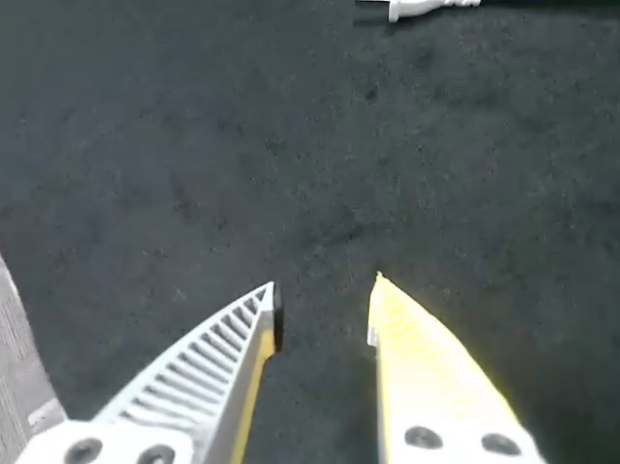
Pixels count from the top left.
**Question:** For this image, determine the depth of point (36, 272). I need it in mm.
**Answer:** About 204 millimetres.

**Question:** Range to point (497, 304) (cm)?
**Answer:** About 16.1 centimetres.

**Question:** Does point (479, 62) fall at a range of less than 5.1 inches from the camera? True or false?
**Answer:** False.

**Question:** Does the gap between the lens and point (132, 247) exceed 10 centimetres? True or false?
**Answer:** True.

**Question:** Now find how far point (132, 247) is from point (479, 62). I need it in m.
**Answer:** About 0.170 metres.

